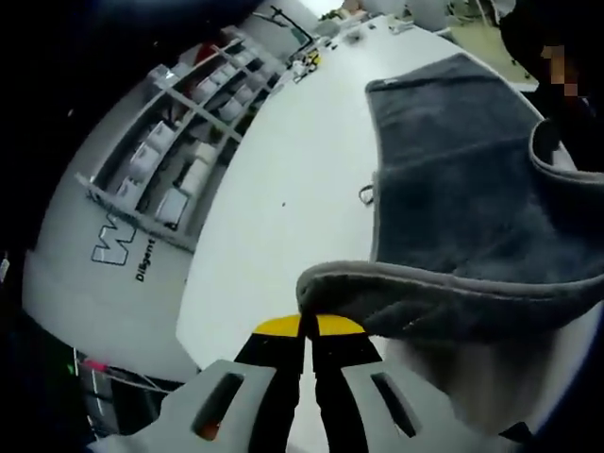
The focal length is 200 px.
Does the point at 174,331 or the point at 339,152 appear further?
the point at 174,331

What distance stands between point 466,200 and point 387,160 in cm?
14.5

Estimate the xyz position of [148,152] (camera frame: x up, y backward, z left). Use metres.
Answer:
(0.740, -1.449, 1.577)

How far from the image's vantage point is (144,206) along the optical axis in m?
1.86

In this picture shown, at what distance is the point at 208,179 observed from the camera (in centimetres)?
257.7

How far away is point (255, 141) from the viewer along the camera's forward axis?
879 mm

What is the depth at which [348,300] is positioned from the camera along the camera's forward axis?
0.11m

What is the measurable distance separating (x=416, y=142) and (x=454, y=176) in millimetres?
90

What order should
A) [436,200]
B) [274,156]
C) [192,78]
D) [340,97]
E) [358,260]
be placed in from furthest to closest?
[192,78], [274,156], [340,97], [358,260], [436,200]

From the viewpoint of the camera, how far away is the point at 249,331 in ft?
1.16

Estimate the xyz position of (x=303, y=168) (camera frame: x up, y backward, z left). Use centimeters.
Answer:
(14.0, -47.1, 0.6)

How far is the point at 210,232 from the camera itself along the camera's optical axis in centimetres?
74.2

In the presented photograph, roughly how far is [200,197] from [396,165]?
270.2 centimetres

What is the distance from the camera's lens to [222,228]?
2.197 feet

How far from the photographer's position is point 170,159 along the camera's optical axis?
2.17m

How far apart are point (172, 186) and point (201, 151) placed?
1.968 feet

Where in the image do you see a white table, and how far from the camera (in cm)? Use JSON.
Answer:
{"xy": [283, 217], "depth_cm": 43.8}

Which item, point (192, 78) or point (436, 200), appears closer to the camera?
point (436, 200)
